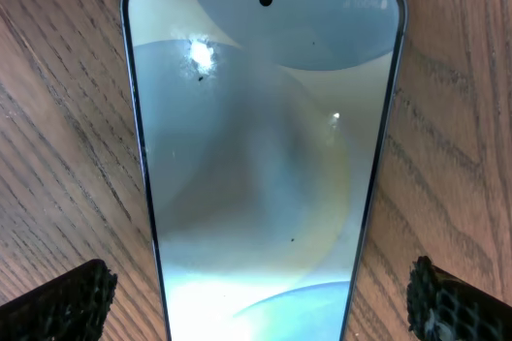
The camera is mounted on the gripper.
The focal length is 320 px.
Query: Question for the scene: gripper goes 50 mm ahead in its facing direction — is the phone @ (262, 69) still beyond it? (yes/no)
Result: no
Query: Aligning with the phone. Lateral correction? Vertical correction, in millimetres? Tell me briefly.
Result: Correction is 0 mm to the right and 58 mm up.
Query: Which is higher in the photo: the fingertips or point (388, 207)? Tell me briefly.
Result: In the photo, point (388, 207) appears higher than the fingertips.
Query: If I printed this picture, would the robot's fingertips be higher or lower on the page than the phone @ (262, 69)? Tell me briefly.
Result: In the picture, the robot's fingertips appear lower than the phone @ (262, 69).
